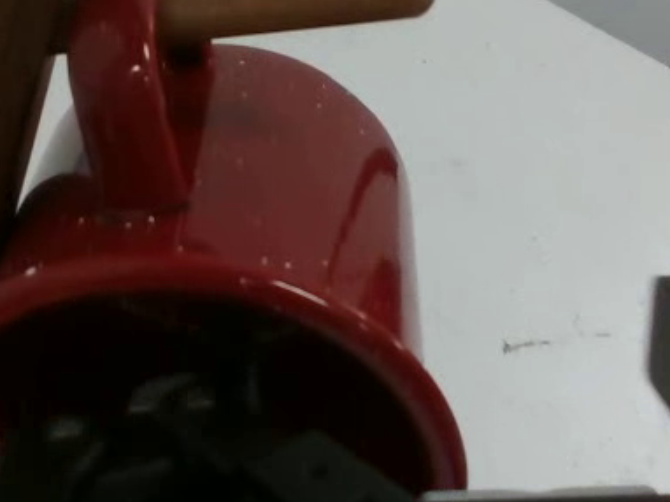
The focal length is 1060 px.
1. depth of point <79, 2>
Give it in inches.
Looks like 6.7 in.
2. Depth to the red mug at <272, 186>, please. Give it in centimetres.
Close to 17.8 cm.
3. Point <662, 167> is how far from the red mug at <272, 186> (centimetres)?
I get 35.1 cm.
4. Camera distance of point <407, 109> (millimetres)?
I'd say 448 mm.
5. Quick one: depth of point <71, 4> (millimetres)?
Its depth is about 169 mm.
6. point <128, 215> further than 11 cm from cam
yes
